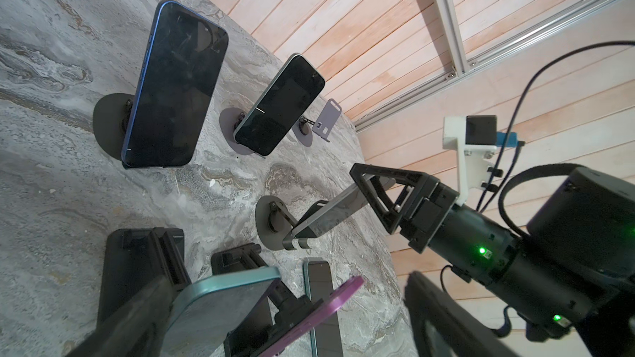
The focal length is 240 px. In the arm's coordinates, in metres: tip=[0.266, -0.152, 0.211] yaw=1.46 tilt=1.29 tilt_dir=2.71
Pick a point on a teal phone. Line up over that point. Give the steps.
Teal phone: pixel (212, 306)
Where the gripper would land: (213, 300)
Offset right in the image ≈ 0.008 m
Offset up in the image ≈ -0.001 m
Image right, in the arm's axes = (cos(yaw), sin(yaw)) = (cos(1.46), sin(1.46)) = (0.111, 0.994)
Image up, in the arm's axes = (-sin(yaw), cos(yaw)) = (-0.994, 0.111)
Move = offset right × image right + offset up × image up = 0.008 × (0.111, 0.994) + (-0.001) × (-0.994, 0.111) = (0.002, 0.008) m
Goal = tip + move = (0.266, -0.152) + (0.002, 0.008) = (0.268, -0.144) m
Distance to move = √(0.002² + 0.008²) = 0.008 m
Already lined up (within 0.02 m)? 0.008 < 0.02, so yes
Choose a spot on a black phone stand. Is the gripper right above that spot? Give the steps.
Black phone stand: pixel (113, 106)
Where the gripper would land: (213, 300)
Offset right in the image ≈ -0.077 m
Offset up in the image ≈ 0.178 m
Image right, in the arm's axes = (cos(yaw), sin(yaw)) = (cos(1.46), sin(1.46)) = (0.111, 0.994)
Image up, in the arm's axes = (-sin(yaw), cos(yaw)) = (-0.994, 0.111)
Move = offset right × image right + offset up × image up = -0.077 × (0.111, 0.994) + 0.178 × (-0.994, 0.111) = (-0.185, -0.057) m
Goal = tip + move = (0.266, -0.152) + (-0.185, -0.057) = (0.081, -0.209) m
Distance to move = √((-0.185)² + (-0.057)²) = 0.194 m
Lined up (within 0.02 m)? 0.194 ≥ 0.02, so no
